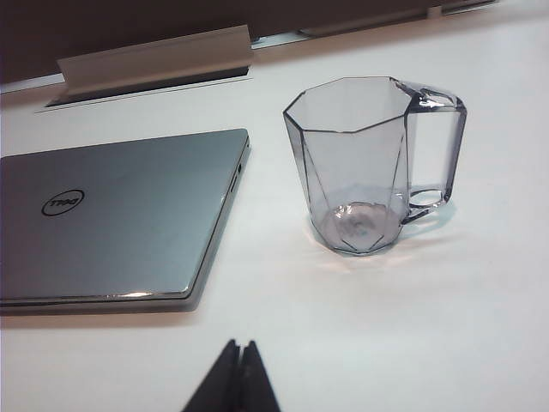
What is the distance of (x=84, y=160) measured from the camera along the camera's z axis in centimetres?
43.4

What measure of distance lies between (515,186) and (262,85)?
379 millimetres

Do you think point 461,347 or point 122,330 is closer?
point 461,347

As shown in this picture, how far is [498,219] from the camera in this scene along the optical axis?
10.97 inches

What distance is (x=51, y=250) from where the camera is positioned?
1.032ft

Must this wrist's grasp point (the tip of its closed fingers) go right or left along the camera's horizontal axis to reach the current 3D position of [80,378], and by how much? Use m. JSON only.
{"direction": "left", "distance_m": 0.113}

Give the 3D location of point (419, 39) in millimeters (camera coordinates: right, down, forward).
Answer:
(215, -256, 606)

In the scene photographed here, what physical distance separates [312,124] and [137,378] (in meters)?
0.196

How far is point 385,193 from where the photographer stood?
0.241 metres

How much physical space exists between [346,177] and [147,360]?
164mm

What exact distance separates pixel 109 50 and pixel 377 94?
0.619 meters

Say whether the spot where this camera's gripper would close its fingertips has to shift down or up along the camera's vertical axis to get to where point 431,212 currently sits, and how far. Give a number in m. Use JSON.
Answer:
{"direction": "up", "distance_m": 0.031}

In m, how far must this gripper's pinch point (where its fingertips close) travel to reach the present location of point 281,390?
0.130

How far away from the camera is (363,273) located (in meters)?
0.262

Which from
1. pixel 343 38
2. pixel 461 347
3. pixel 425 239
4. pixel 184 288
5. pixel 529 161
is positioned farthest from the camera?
pixel 343 38

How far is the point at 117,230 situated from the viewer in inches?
12.57

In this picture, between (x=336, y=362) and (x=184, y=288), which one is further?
(x=184, y=288)

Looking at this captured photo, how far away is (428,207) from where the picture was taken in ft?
0.892

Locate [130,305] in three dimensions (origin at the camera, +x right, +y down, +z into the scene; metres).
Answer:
(-0.101, 0.069, 0.266)

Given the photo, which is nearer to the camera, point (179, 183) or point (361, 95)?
point (361, 95)

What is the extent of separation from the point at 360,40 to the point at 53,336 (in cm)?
60.6

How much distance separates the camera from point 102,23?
0.710m

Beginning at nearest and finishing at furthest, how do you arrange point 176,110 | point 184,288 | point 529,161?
1. point 184,288
2. point 529,161
3. point 176,110

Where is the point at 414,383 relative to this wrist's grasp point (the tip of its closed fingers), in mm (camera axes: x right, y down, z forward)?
(78, 54, 104)

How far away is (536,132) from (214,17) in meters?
0.553

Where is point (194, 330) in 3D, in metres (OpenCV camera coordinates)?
(-0.055, 0.081, 0.251)

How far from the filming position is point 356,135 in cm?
21.1
